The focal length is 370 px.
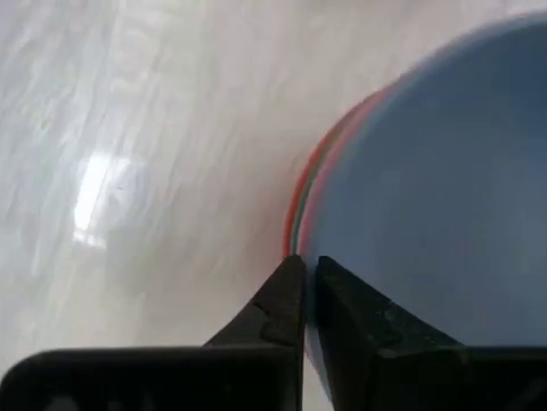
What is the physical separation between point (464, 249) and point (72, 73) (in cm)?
20.6

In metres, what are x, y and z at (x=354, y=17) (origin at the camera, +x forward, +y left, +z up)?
(0.233, -0.051, 0.119)

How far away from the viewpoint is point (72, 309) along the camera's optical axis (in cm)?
19.1

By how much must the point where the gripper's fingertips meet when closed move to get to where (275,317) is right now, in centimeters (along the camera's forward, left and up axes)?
(-4.2, 1.0, 0.0)

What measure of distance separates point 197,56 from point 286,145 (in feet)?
0.233

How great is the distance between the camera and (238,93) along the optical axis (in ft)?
0.704

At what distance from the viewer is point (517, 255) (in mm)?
145

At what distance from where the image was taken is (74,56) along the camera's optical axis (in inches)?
7.62

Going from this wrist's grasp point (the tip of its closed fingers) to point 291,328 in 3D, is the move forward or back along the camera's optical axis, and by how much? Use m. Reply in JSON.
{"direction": "back", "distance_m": 0.046}

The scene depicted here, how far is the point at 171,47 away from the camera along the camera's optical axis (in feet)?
0.675

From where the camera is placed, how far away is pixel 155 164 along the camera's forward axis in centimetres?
20.3

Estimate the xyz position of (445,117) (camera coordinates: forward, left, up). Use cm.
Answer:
(12.9, -6.0, 3.1)

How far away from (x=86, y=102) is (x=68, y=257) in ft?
0.268

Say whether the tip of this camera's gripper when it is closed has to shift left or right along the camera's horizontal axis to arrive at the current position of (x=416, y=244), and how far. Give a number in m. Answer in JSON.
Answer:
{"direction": "right", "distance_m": 0.044}

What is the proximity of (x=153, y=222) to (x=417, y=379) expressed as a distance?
0.179 meters

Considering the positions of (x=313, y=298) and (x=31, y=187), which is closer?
(x=313, y=298)

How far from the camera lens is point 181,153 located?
0.206 metres

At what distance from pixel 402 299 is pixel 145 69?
174 mm

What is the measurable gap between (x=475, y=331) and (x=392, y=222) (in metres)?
0.059

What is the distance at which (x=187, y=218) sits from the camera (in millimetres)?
206

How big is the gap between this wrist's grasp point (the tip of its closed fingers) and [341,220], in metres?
0.026

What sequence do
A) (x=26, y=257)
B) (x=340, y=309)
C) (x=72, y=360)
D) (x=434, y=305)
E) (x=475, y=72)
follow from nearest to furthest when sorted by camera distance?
(x=72, y=360), (x=340, y=309), (x=475, y=72), (x=434, y=305), (x=26, y=257)

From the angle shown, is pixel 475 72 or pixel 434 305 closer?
pixel 475 72

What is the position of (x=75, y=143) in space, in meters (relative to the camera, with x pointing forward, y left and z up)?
(0.193, 0.104, 0.033)

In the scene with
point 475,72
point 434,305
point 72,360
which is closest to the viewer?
point 72,360

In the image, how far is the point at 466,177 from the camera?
13.8cm
